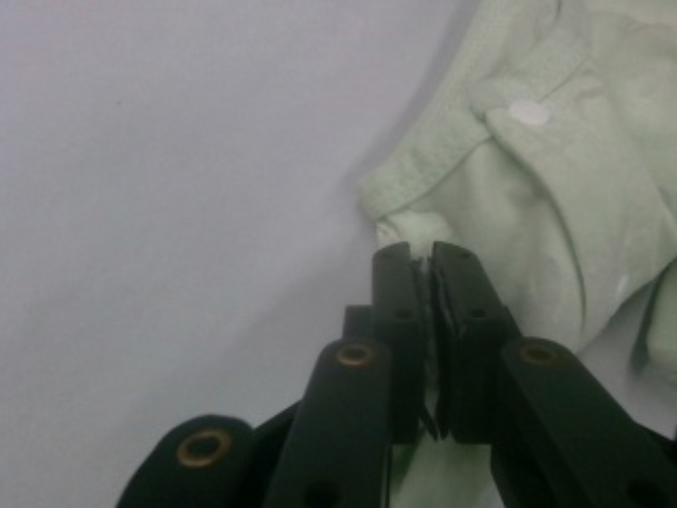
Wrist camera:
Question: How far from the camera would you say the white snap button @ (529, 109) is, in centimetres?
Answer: 10.2

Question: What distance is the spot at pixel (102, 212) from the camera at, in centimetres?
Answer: 12.2

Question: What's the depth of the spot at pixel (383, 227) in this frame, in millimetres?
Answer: 103

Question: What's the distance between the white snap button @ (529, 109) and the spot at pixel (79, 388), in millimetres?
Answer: 118

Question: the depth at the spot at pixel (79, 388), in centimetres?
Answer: 10.4

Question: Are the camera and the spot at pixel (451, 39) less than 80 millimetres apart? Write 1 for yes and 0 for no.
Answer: 0

